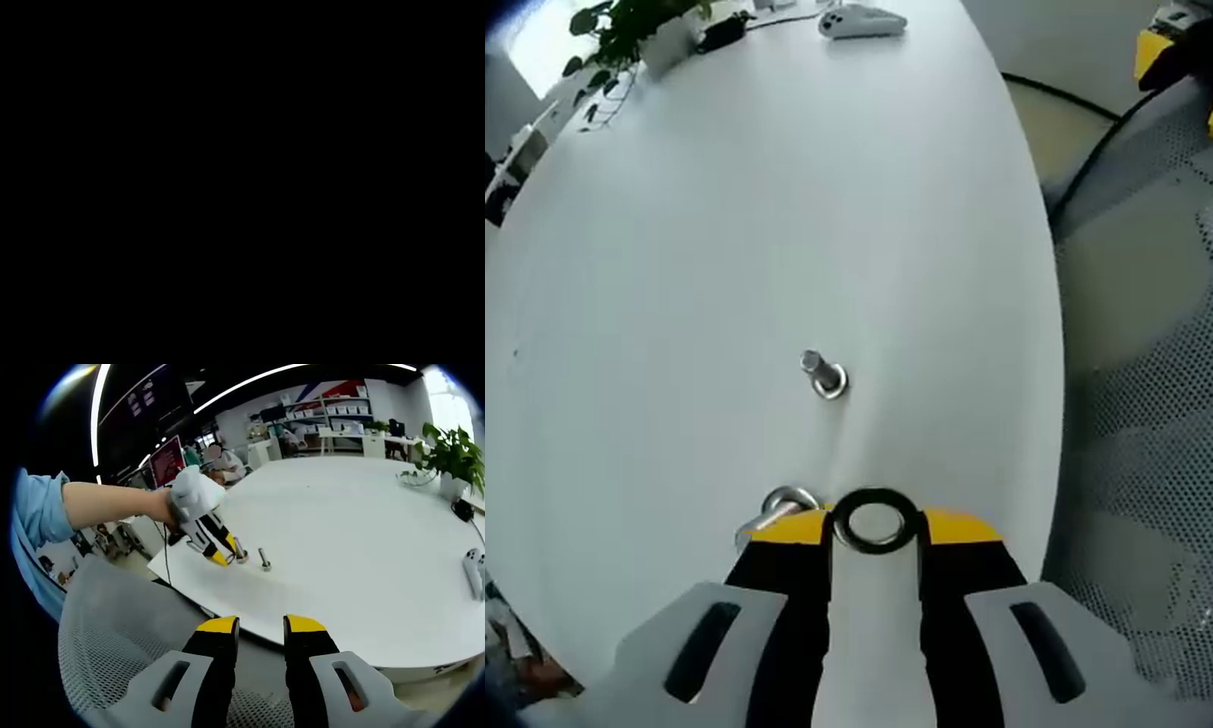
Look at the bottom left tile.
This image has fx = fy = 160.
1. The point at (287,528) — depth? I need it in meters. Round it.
Close to 0.45 m.
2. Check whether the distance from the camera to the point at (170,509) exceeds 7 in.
yes
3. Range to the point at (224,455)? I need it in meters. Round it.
It's 2.08 m away.
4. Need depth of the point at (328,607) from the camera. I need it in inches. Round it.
9 in.
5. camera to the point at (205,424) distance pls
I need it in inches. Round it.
Roughly 158 in.
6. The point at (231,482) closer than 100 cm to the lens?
no
